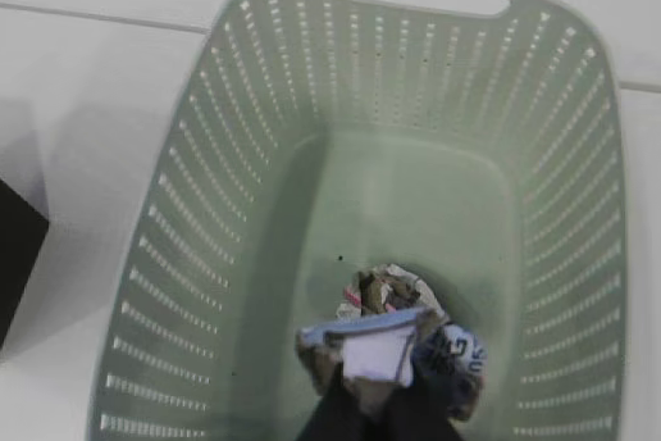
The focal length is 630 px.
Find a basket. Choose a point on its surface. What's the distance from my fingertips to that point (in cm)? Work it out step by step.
Where the fingertips would meet: pixel (371, 380), depth ≈ 12.1 cm
Basket: pixel (347, 135), depth ≈ 31.8 cm
Forward = object depth − fingertip depth = 31.8 − 12.1 = 19.7 cm
Right of the fingertips ≈ -1.4 cm
Down from the fingertips ≈ -8.3 cm
Distance = √(forward² + right² + down²) = √(19.7² + (-1.4)² + (-8.3)²) = 21.4 cm
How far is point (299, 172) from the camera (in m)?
0.310
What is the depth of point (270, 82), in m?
0.277
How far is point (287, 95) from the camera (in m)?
0.290
